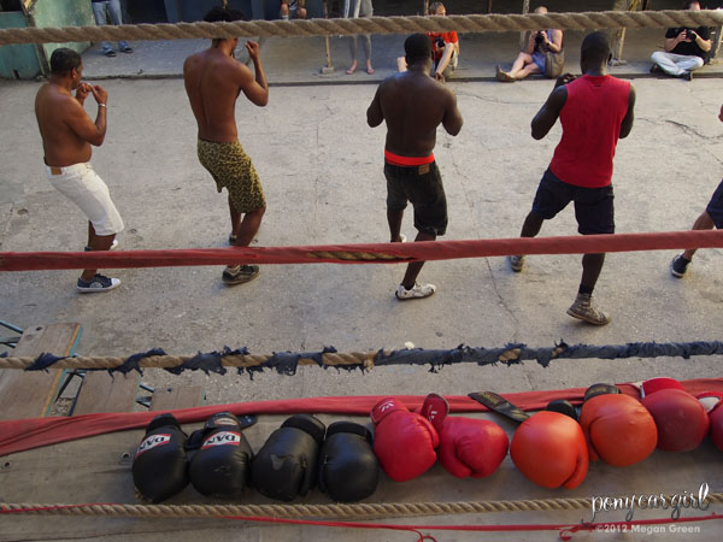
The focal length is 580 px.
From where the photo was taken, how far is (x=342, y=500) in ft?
6.59

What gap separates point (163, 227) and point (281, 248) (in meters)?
3.38

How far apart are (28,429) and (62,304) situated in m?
1.91

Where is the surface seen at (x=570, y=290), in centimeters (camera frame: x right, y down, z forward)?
(148, 14, 409)

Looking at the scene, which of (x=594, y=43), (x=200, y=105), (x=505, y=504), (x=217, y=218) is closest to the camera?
(x=505, y=504)

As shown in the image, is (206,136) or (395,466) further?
(206,136)

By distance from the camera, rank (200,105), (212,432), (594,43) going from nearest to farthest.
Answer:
(212,432) → (594,43) → (200,105)

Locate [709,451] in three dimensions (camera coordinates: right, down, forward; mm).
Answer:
(1340, 694, 2227)

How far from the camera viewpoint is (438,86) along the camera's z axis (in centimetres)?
342

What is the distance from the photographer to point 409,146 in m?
3.59

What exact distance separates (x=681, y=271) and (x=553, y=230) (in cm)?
98

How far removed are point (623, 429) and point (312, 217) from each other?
339cm

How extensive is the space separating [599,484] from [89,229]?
3.72 metres

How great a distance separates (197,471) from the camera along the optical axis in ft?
6.51

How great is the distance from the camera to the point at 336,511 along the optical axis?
74.6 inches

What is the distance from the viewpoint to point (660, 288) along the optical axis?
408 centimetres

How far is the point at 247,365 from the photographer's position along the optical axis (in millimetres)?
2062

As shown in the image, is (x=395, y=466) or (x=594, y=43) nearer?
(x=395, y=466)

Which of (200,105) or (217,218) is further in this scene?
(217,218)

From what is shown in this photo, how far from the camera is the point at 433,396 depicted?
226 centimetres

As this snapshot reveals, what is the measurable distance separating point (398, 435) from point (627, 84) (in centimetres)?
244

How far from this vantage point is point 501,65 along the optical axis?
845 centimetres

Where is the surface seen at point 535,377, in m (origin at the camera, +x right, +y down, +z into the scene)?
(1.02, 0.63, 3.39)
